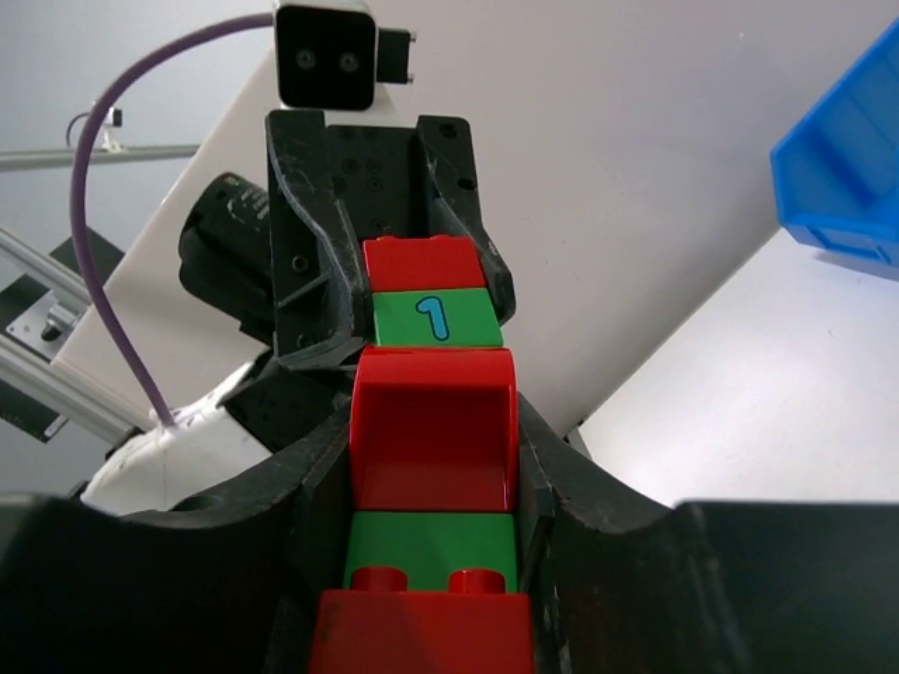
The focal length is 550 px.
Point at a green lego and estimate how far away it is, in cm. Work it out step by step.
Position in the image: (431, 316)
Edge pixels: (375, 317), (495, 317)
Span in the image = 495 - 375 = 120 px
Physical span ≈ 3.0 cm
Depth = focal length · physical span / span in the image = 550 · 3.0 / 120 = 13.8 cm
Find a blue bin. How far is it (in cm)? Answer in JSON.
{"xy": [835, 164], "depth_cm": 49.8}
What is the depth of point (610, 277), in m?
0.676
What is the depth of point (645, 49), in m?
0.601
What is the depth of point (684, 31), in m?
0.597
